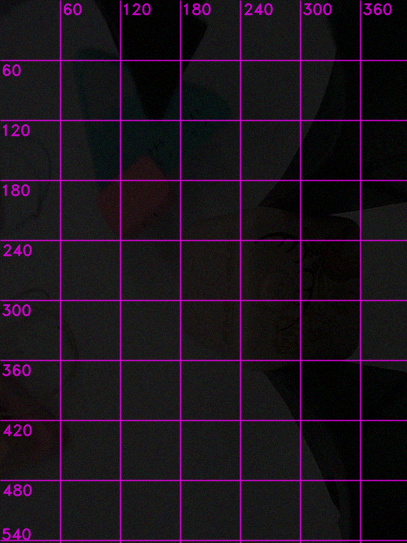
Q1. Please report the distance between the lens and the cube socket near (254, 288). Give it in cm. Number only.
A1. 10.7

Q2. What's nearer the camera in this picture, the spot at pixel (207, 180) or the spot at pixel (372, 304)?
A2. spot at pixel (372, 304)

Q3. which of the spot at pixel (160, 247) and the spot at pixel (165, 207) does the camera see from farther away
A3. spot at pixel (160, 247)

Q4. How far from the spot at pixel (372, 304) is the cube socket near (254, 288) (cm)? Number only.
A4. 24.6

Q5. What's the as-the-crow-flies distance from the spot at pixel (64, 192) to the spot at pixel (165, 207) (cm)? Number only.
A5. 22.0

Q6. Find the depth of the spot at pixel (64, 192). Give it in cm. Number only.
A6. 43.0

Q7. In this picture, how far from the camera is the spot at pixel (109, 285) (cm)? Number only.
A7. 38.2

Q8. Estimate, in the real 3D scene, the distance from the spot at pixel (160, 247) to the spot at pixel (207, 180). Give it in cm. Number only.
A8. 9.3

